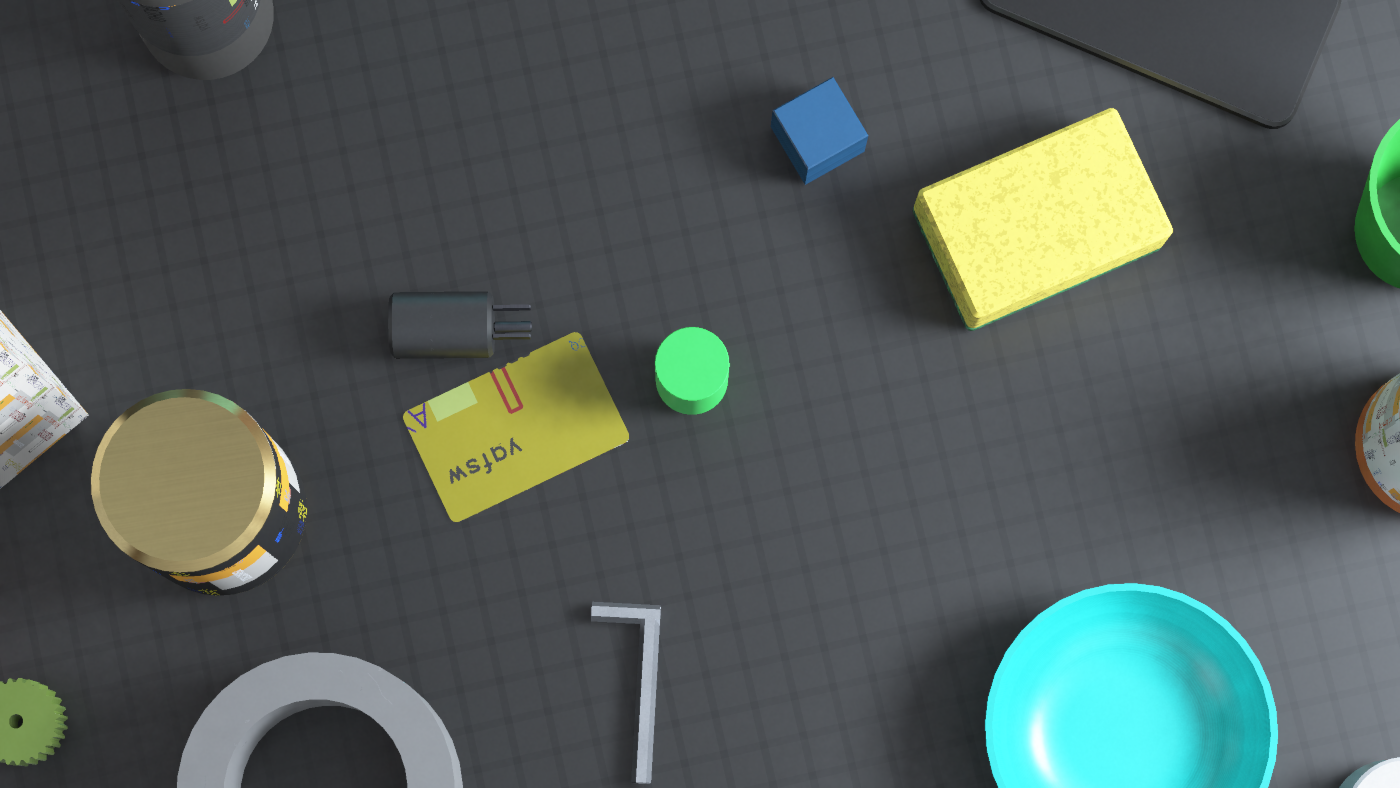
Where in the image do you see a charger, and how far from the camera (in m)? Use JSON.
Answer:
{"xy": [449, 324], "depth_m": 1.308}

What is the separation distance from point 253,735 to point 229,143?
26.4cm

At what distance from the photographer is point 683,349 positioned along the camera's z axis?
129.5 cm

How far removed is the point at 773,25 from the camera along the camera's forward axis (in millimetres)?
1359

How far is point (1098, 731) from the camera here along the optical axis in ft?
4.288

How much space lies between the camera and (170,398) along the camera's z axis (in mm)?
1220

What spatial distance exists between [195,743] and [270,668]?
0.043m

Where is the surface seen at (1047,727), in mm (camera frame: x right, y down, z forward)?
(149, 143, 1307)

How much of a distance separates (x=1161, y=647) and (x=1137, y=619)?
0.056 ft

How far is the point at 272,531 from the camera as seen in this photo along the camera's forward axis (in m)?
1.242

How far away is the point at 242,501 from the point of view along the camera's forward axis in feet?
3.982

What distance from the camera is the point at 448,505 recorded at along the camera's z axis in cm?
132.4

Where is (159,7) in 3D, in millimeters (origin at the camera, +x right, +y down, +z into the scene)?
(-220, -157, 1241)

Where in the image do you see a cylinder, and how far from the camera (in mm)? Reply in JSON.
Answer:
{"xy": [691, 370], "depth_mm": 1294}

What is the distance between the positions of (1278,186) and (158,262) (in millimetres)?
496

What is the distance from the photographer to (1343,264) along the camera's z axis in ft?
4.409
